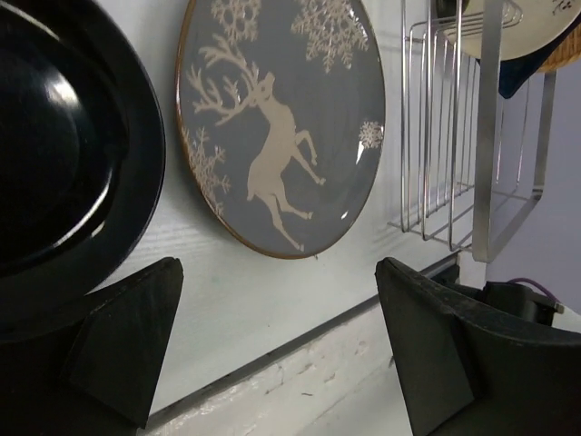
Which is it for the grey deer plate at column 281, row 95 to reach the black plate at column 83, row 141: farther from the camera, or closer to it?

Closer

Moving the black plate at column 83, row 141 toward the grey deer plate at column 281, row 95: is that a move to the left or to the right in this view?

Right

